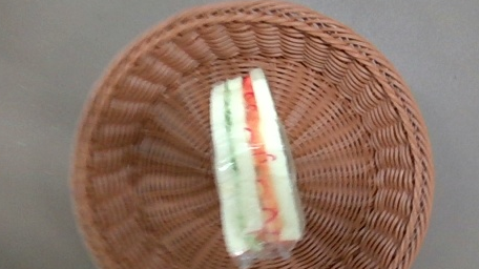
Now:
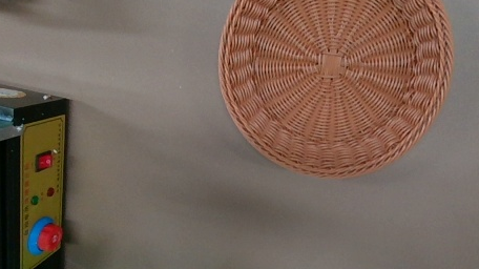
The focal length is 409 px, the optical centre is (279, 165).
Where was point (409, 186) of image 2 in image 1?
out of view
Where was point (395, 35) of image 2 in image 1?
[353, 164]
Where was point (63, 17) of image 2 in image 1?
out of view
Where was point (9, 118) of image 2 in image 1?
out of view
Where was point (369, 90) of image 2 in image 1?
hidden
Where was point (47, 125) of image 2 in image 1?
out of view
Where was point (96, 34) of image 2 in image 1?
out of view
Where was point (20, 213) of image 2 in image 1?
out of view
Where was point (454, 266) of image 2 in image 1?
out of view
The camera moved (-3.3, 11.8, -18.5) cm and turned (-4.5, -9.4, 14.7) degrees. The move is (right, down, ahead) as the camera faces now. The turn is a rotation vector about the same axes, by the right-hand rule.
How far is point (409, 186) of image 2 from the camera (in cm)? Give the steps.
Same point in image 1: out of view, so can't triangulate
Depth ~ 60.1 cm
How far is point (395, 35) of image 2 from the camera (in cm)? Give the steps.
Same point in image 1: (353, 164)
Lens distortion: small
Corrected for the turn = (353, 164) rotated by (4.5, 9.4, -14.7) degrees = (418, 103)
Parallax in y = 103 - 35 = 68 px
Pixels from centre = 103 - 165 = -62 px
Depth = (focal length * move down - pixels from centre * move ahead) / parallax = (409 * 11.8 - (-62) * (-18.5)) / 68 = (4826.2 - 1147) / 68 = 3679.2 / 68 = 54.1 cm
